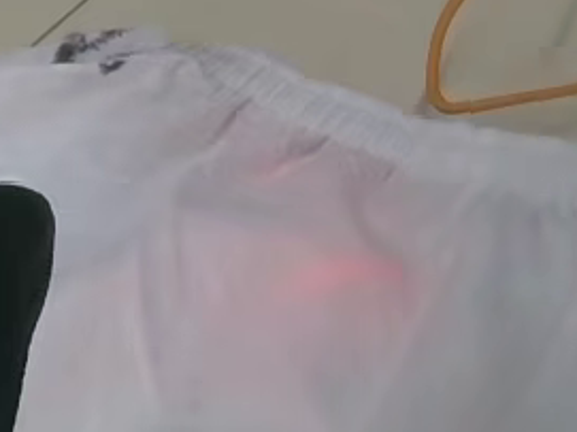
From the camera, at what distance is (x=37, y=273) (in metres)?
0.096

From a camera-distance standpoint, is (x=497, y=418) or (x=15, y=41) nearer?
(x=497, y=418)

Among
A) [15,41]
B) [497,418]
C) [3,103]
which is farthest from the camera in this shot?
[15,41]

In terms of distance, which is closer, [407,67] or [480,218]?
[480,218]

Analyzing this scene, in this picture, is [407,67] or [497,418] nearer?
[497,418]

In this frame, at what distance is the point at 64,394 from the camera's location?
243 mm

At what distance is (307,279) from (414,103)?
9.7 centimetres

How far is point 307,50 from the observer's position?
35.1cm

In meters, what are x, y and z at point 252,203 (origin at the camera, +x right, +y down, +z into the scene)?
(-0.012, -0.005, 0.282)

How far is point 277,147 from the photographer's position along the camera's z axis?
0.298 m

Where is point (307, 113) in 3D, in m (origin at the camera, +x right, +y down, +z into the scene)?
(0.007, -0.038, 0.309)

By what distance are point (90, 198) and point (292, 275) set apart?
0.081m

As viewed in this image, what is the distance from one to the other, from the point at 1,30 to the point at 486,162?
24.3 centimetres

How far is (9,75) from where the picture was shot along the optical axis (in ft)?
0.977

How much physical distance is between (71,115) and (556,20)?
19.9 cm

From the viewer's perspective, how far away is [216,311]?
25.6 centimetres

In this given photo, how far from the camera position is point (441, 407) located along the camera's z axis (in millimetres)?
229

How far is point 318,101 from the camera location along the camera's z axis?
0.315 metres

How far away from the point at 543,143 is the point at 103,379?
16.3 cm

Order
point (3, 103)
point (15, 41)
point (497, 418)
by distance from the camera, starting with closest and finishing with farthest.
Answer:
point (497, 418) → point (3, 103) → point (15, 41)

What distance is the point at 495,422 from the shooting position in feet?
0.735

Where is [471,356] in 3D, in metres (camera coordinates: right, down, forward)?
(0.050, 0.039, 0.237)

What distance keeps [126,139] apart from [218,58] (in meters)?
0.048
